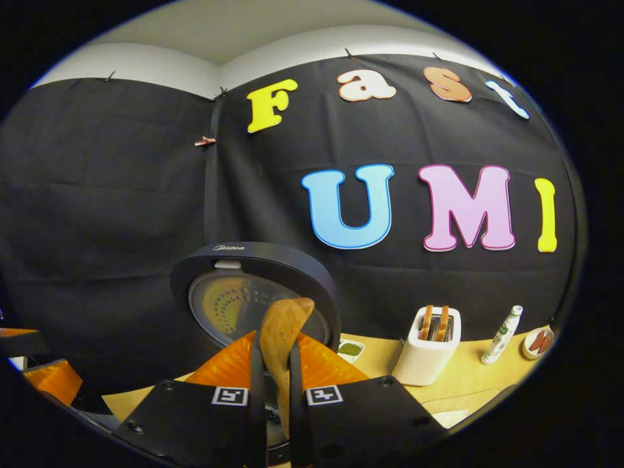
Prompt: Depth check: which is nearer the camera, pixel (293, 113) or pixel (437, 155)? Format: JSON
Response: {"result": "pixel (437, 155)"}

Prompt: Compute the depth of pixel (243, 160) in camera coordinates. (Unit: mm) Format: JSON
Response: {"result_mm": 779}

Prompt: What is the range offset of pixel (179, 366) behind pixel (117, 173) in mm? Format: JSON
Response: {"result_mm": 174}

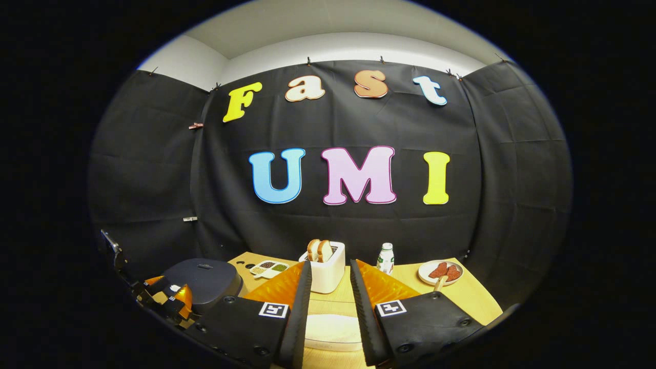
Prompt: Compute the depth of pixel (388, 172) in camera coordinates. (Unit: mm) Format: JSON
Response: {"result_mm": 755}

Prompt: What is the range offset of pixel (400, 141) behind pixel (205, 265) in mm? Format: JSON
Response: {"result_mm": 455}

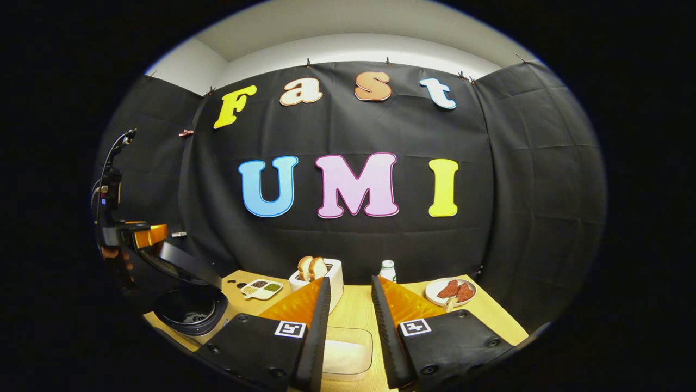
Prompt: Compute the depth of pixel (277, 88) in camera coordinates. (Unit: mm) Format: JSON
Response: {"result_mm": 752}

